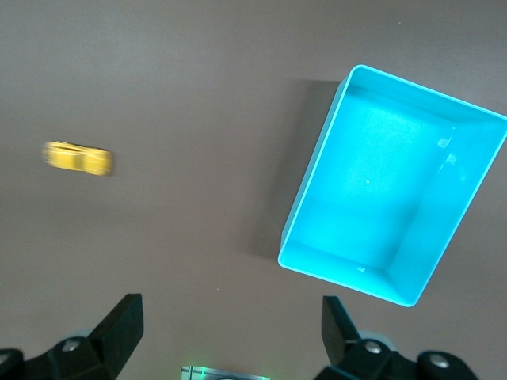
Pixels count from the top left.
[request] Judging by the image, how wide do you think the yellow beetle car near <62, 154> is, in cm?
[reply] 4.6 centimetres.
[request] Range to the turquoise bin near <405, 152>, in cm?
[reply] 54.0 centimetres.
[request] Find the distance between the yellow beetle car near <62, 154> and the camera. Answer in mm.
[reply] 558 millimetres.
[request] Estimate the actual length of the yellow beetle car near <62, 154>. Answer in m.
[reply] 0.132 metres.
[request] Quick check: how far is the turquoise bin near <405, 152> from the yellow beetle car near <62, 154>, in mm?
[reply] 622 millimetres.
